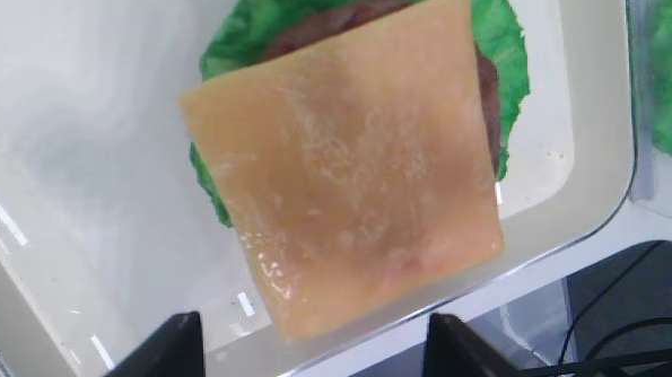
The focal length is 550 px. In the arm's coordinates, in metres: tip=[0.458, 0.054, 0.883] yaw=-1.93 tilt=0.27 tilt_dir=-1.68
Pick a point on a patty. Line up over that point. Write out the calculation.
Patty: pixel (361, 11)
Spot straight below the gripper: (270, 252)
Gap right in the image: about 0.029 m
Gap up in the image: about 0.068 m
Image right, in the arm's axes = (cos(yaw), sin(yaw)) = (cos(-1.93), sin(-1.93)) = (-0.352, -0.936)
Image up, in the arm's axes = (-sin(yaw), cos(yaw)) = (0.936, -0.352)
Move = gap right * image right + gap up * image up = 0.029 * (-0.352, -0.936) + 0.068 * (0.936, -0.352) = (0.053, -0.051) m
New position = tip + move = (0.458, 0.054) + (0.053, -0.051) = (0.511, 0.003) m
Length of the move = sqrt(0.053^2 + (-0.051)^2) = 0.074 m
Lined up already (within 0.02 m)? 0.074 >= 0.02, so no
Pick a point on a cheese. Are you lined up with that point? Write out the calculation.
Cheese: pixel (345, 150)
Spot straight below the gripper: (270, 252)
Gap right in the image: about 0.023 m
Gap up in the image: about 0.031 m
Image right, in the arm's axes = (cos(yaw), sin(yaw)) = (cos(-1.93), sin(-1.93)) = (-0.352, -0.936)
Image up, in the arm's axes = (-sin(yaw), cos(yaw)) = (0.936, -0.352)
Move = gap right * image right + gap up * image up = 0.023 * (-0.352, -0.936) + 0.031 * (0.936, -0.352) = (0.021, -0.032) m
New position = tip + move = (0.458, 0.054) + (0.021, -0.032) = (0.479, 0.022) m
Length of the move = sqrt(0.021^2 + (-0.032)^2) = 0.038 m
Lined up (within 0.02 m)? 0.038 >= 0.02, so no
